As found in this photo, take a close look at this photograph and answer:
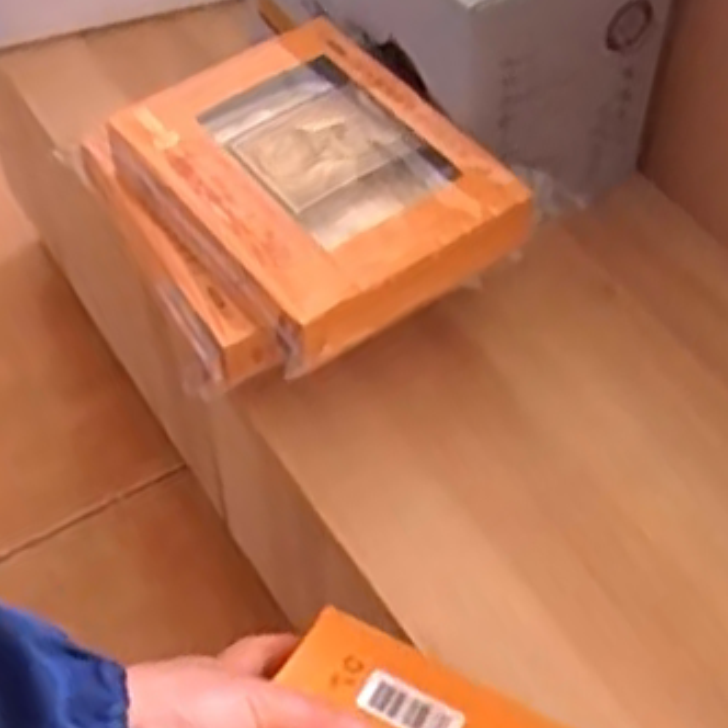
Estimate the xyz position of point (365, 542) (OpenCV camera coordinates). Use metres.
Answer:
(0.000, 0.094, 0.660)

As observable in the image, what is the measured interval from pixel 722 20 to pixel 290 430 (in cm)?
34.2

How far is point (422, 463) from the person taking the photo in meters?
0.691

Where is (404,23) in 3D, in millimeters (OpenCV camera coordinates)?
(24, -200, 724)

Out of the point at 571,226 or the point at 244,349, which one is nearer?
the point at 244,349

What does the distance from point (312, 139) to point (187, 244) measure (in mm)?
93

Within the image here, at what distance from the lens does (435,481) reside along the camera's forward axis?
0.688 meters

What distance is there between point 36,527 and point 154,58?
47.3 centimetres

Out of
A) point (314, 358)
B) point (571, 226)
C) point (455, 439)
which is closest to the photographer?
point (314, 358)

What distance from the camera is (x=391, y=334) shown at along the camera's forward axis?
2.349 feet

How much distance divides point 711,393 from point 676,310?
2.38 inches

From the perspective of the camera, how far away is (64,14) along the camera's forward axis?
0.925 metres

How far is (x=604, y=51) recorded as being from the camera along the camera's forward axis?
72.8 cm

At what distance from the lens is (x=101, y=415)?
1244 mm

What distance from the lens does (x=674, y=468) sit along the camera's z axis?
0.712m

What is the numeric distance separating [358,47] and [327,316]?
0.731 feet

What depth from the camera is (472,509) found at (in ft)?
2.238

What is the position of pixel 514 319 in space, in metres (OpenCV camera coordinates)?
(0.089, -0.027, 0.745)

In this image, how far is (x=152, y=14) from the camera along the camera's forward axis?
0.939 m

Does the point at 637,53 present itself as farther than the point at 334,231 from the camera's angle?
Yes

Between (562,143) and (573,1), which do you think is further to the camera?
(562,143)

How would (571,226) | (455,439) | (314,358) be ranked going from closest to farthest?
(314,358) < (455,439) < (571,226)

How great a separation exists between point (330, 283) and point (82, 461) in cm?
64.5
